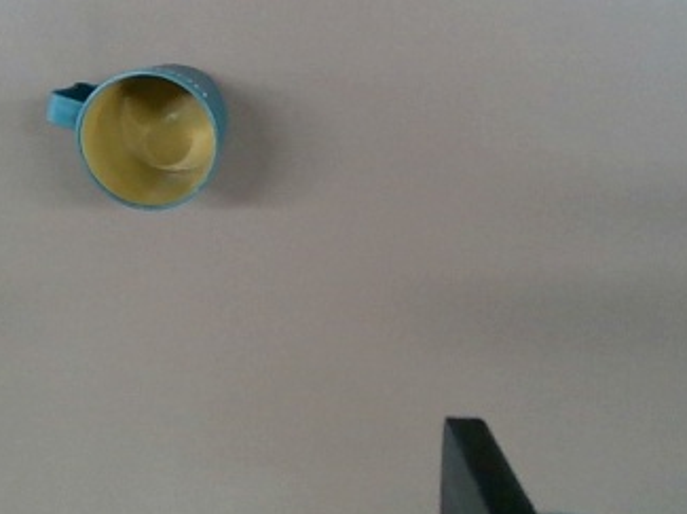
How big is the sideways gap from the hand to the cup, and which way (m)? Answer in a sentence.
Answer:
The lateral shift required before the jaws line up with the cup is 0.063 m to the left.
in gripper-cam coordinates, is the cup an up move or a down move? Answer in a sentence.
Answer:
In image space, the end effector points at the cup after moving up.
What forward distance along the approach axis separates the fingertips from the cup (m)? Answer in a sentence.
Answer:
Depth-wise, along the approach, the cup lies in front of the fingers by 0.399 m.
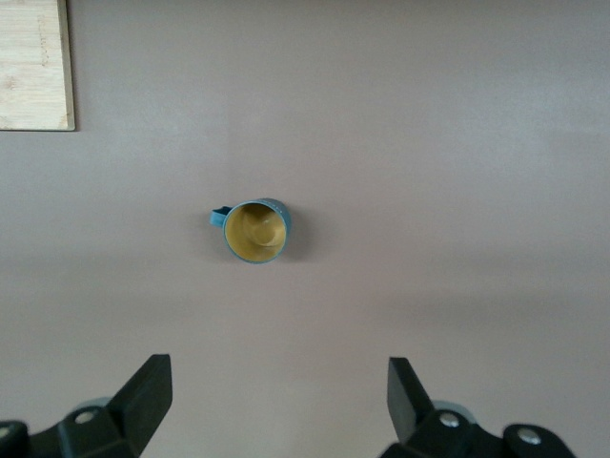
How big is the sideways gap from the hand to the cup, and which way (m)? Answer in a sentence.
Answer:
The lateral shift required before the jaws line up with the cup is 0.062 m to the left.
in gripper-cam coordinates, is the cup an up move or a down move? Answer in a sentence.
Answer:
In image space, the end effector points at the cup after moving up.
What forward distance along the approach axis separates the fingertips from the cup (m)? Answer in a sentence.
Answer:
Depth-wise, along the approach, the cup lies in front of the fingers by 0.399 m.
